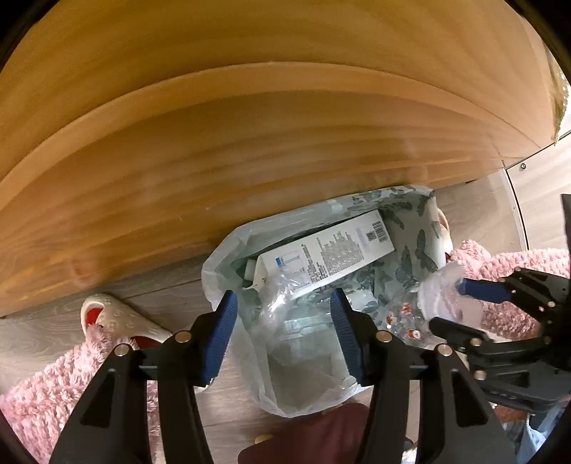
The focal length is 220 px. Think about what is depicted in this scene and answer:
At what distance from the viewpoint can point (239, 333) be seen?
0.17 m

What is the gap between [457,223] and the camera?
19.55 inches

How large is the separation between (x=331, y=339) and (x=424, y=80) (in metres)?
0.31

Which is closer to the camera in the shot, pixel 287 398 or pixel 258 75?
pixel 258 75

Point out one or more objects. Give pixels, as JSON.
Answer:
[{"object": "clear bottle", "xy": [439, 292]}]

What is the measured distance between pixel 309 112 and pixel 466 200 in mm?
757

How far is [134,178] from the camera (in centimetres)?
6.9

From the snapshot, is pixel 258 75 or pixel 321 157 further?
pixel 321 157

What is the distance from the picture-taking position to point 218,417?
1.004 feet

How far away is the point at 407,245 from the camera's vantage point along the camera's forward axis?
0.28 m

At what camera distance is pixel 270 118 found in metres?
0.07

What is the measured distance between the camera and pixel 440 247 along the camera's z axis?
0.22 m

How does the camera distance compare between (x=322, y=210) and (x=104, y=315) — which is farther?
(x=104, y=315)

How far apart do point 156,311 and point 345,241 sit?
33.6 cm

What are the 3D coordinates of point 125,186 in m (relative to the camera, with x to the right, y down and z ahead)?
(-0.064, -0.021, 0.070)

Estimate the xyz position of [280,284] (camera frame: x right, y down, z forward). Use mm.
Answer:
(-3, 57, 274)

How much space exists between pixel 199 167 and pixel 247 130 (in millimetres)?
27

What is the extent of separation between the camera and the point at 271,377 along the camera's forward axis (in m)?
0.20
